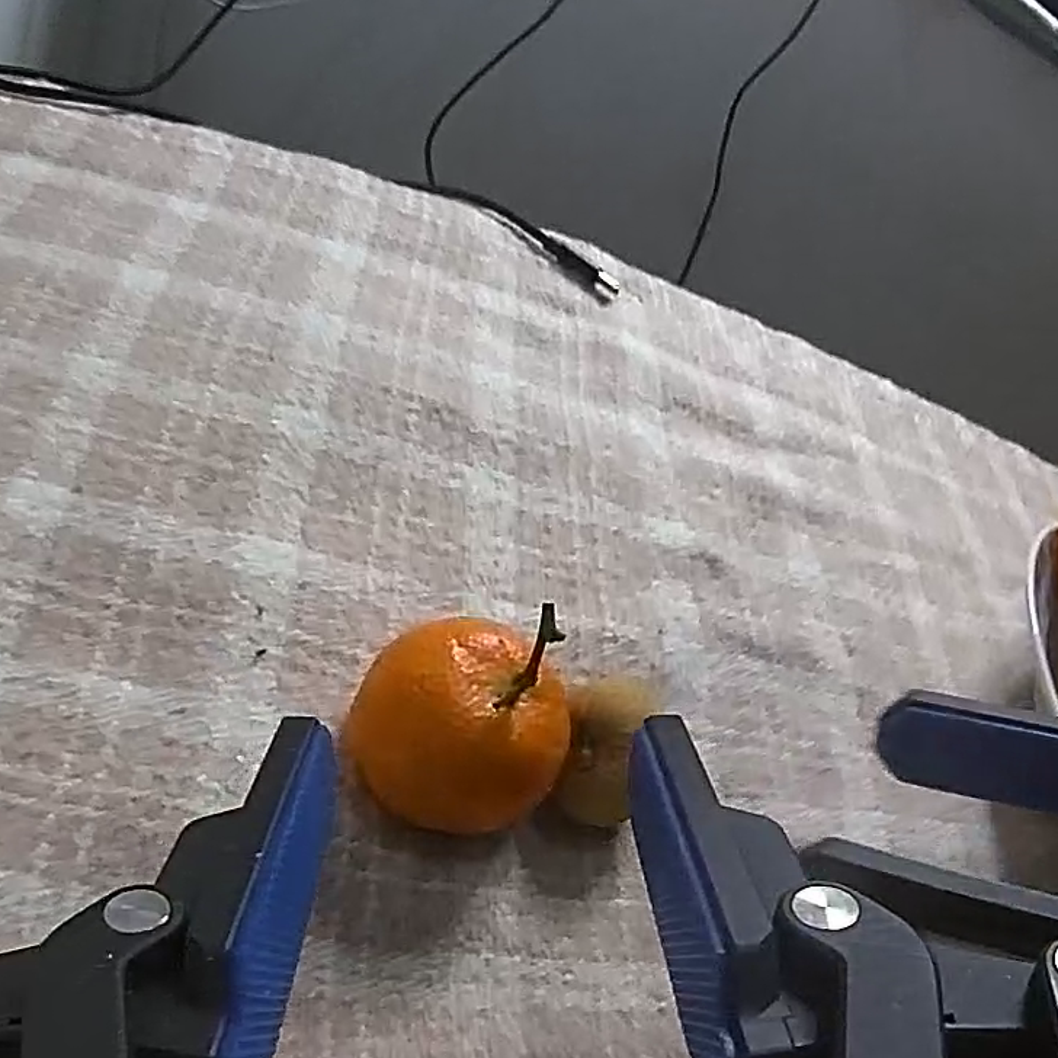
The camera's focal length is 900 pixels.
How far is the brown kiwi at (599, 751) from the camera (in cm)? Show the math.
True size: about 2.9 cm
Endpoints: (578, 826), (621, 675)
Size in the image = sqrt((621 - 578)^2 + (826 - 675)^2) = 157 px
Depth = focal length * true size / size in the image = 900 * 2.9 / 157 = 16.6 cm
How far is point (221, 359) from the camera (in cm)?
20.4
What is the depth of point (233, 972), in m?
0.072
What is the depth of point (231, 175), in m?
0.256
